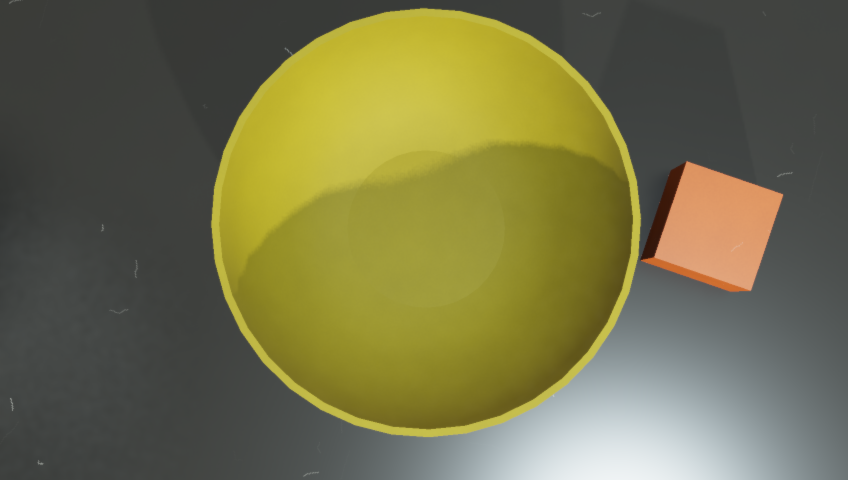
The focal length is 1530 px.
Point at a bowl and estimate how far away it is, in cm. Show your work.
Position in the image: (426, 222)
Edge pixels: (219, 171), (633, 274)
Size in pixels = sqrt((633 - 219)**2 + (274 - 171)**2) = 427 px
Actual size ~ 16.8 cm
Depth = focal length * actual size / size in pixels = 1530 * 16.8 / 427 = 60.2 cm
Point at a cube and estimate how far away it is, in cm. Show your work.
Position in the image: (711, 227)
Edge pixels: (657, 209), (765, 245)
Size in pixels = sqrt((765 - 657)**2 + (245 - 209)**2) = 114 px
Actual size ~ 4.9 cm
Depth = focal length * actual size / size in pixels = 1530 * 4.9 / 114 = 65.8 cm
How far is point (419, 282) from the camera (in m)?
0.656
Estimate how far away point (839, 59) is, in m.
0.664
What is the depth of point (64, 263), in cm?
66.1
